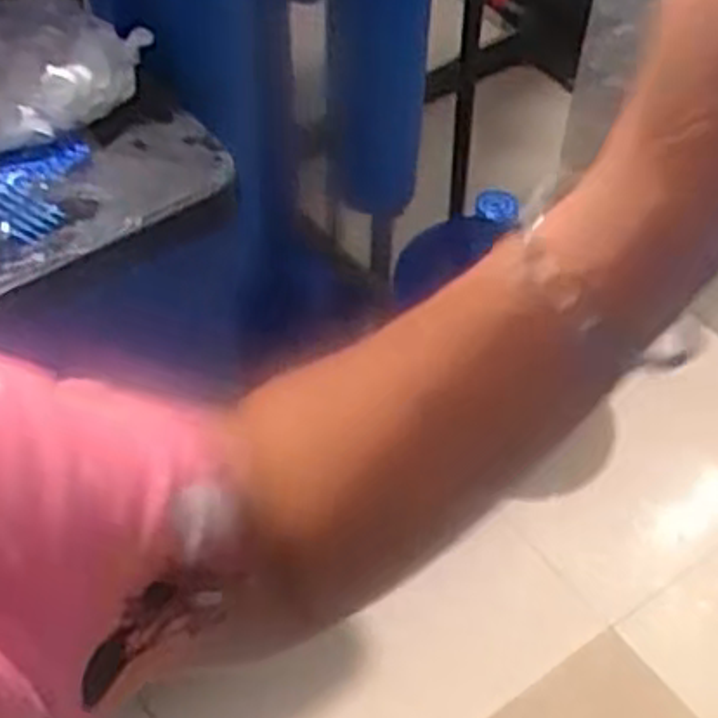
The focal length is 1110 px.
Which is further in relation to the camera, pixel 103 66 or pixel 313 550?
pixel 103 66

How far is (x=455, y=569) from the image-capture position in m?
1.49

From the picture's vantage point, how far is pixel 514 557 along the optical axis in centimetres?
152.9

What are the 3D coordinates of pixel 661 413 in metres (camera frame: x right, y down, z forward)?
(0.588, 0.106, 2.148)

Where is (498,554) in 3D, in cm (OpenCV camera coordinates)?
(19.1, 26.7, 151.0)

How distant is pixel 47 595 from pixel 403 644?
125.0cm

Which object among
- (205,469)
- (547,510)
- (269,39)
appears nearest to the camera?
(205,469)

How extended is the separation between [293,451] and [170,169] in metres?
0.70

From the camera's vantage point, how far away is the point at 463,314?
320 millimetres

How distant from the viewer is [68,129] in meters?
1.01

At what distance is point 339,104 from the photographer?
182.3 centimetres

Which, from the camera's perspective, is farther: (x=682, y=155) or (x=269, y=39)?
(x=269, y=39)

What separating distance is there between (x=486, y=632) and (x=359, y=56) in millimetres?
856

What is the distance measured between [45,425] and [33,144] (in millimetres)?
753

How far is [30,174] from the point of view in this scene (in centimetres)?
100.1

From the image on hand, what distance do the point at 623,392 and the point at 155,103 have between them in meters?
1.33

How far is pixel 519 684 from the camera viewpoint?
57.31 inches

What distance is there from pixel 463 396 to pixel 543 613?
3.967 feet

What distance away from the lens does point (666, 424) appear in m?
2.15

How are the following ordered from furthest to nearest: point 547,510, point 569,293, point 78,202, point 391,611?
point 547,510
point 391,611
point 78,202
point 569,293

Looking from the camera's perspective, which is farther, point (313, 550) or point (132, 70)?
point (132, 70)

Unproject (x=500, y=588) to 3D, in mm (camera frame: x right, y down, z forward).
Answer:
(192, 312, 1496)

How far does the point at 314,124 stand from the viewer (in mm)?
1906
